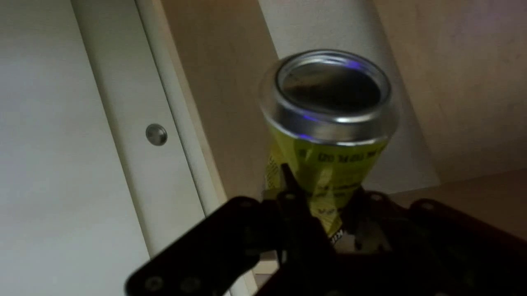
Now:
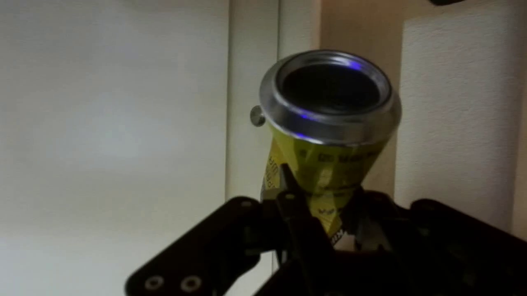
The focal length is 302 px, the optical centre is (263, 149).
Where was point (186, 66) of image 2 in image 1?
[43, 96]
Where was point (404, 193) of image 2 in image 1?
hidden
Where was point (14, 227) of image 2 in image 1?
out of view
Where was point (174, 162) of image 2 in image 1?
[61, 212]
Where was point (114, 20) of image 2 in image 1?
out of view
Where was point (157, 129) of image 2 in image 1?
[24, 180]
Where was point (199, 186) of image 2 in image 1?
[104, 231]
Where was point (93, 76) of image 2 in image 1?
out of view
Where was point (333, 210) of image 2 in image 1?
on the gripper
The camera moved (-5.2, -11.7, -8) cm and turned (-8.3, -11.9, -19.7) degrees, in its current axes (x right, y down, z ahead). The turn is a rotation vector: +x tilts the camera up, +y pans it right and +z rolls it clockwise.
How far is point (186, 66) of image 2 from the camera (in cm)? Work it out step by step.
Match in image 1: (43, 96)
Lens distortion: small
Corrected for the turn = (43, 96) rotated by (8.3, 11.9, 19.7) degrees = (153, 1)
Parallax in y = 1 - 66 = -65 px
Pixels from centre = 1 - 149 = -148 px
Depth = (focal length × move down - pixels from centre × move ahead) / parallax = (302 × (-11.7) - (-148) × (-8)) / (-65) = (-3533.4 - 1184) / (-65) = -4717.4 / (-65) = 72.6 cm
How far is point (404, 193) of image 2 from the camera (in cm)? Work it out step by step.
Match in image 1: hidden, so can't triangulate
Depth ≈ 57.6 cm
